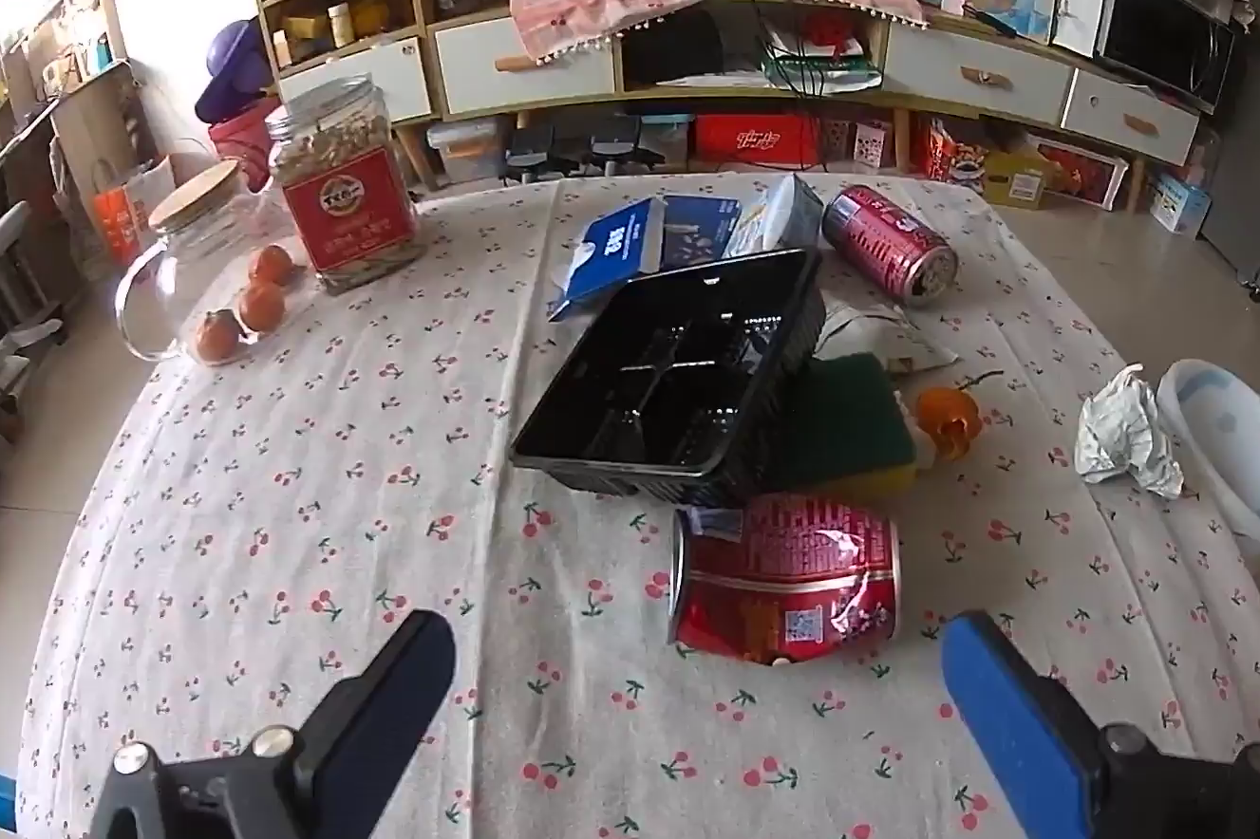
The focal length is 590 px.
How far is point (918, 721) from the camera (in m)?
0.193
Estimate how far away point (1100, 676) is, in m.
0.194
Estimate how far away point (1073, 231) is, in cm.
108.8
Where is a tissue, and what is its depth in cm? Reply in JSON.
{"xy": [1124, 436], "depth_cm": 21.9}
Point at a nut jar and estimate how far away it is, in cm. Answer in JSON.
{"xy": [332, 140], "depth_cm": 29.7}
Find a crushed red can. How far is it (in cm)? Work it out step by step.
Location: (780, 577)
Opposite edges: (670, 579), (899, 579)
Span in pixels = 899 − 670 = 229 px
Physical span ≈ 7.7 cm
Distance from the camera = focal length × physical span ÷ span in pixels = 590 × 7.7 ÷ 229 = 19.8 cm
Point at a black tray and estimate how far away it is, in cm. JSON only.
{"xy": [665, 398], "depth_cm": 23.1}
